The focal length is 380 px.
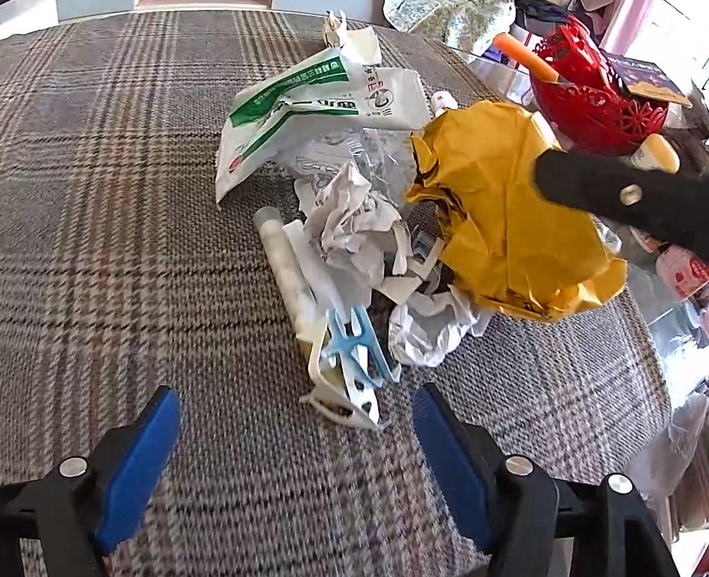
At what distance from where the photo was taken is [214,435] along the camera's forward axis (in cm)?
13.4

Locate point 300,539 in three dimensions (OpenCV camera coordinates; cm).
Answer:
(-1.7, 9.7, 12.4)

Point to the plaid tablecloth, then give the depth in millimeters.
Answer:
(20,202), 152 millimeters

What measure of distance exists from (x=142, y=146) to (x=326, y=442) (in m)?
0.199

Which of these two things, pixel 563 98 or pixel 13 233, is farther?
pixel 563 98

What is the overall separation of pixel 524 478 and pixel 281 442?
0.327ft

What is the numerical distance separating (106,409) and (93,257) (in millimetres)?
76

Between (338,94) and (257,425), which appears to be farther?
(338,94)

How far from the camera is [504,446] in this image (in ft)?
0.561

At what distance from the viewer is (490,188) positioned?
14.6 centimetres

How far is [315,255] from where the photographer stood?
171 mm

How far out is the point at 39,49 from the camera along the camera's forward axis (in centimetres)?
23.1

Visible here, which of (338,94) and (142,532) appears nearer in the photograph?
(142,532)

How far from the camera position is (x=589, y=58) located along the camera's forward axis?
36.0cm

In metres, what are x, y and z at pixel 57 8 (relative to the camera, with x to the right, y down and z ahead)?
(-0.996, -1.019, 0.754)

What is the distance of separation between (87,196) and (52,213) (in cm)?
2.2

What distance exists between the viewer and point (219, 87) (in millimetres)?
250

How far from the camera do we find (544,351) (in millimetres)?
211
